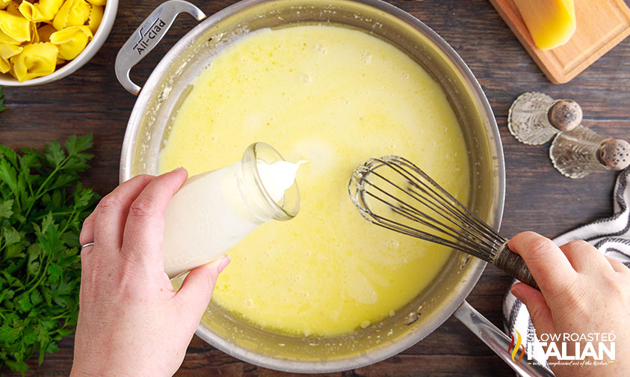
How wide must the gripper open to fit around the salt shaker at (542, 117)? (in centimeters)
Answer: 4.3 centimeters.
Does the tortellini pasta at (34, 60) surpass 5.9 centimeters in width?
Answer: No.
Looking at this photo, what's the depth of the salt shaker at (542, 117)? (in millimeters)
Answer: 445 millimeters.
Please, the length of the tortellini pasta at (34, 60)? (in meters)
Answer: 0.041 meters.
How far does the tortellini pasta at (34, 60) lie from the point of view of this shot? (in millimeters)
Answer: 423 millimeters.
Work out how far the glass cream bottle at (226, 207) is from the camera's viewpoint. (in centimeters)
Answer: 32.5 centimeters.
